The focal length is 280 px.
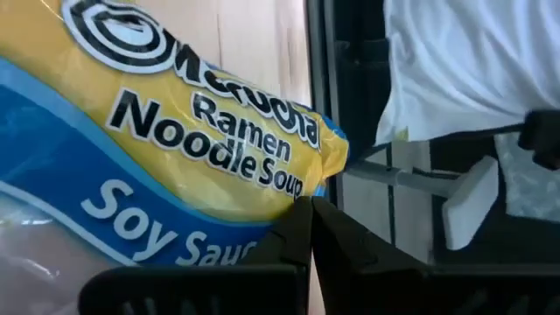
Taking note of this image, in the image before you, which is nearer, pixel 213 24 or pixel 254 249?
pixel 254 249

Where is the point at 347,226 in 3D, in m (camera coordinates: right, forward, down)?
(0.018, 0.078, 0.018)

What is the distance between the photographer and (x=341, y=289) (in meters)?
0.067

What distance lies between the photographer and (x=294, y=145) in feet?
0.336

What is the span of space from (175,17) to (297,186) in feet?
0.264

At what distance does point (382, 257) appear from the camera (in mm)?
61

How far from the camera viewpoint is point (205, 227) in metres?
0.082

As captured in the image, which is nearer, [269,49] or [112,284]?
[112,284]

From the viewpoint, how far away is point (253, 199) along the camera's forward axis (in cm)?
9.0

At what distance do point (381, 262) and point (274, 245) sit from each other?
0.079ft

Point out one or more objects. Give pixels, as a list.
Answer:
- blue-yellow soy sauce packet [166,149]

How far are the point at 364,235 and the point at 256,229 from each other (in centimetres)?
3.5

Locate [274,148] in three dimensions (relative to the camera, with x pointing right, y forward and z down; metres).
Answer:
(-0.003, 0.097, -0.004)

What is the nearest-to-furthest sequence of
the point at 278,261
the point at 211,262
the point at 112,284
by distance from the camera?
the point at 112,284, the point at 278,261, the point at 211,262

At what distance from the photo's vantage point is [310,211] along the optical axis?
9.0 cm

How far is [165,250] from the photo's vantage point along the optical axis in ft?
0.251

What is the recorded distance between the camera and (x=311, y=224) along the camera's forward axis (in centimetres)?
8.2
